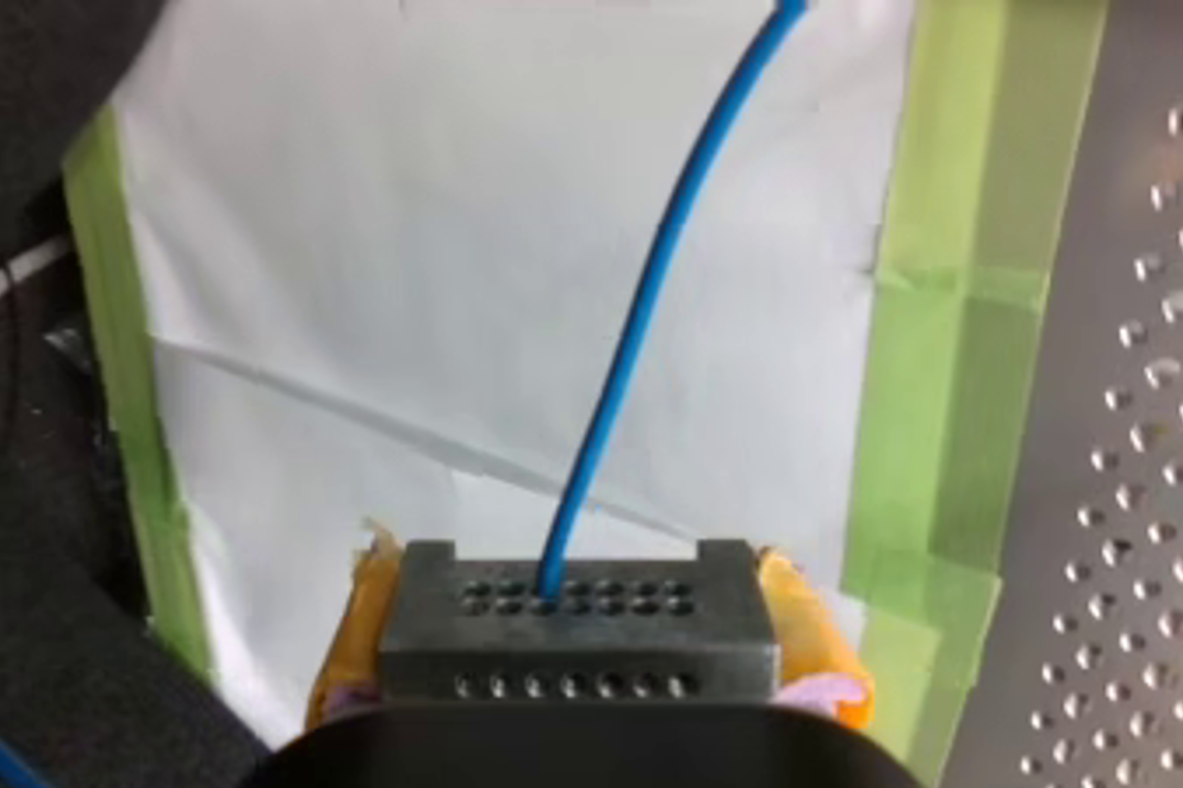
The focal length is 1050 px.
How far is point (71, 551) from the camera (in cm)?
63.5
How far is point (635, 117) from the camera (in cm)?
36.2
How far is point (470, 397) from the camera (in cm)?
45.0
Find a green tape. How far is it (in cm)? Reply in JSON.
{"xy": [92, 169], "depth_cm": 53.2}
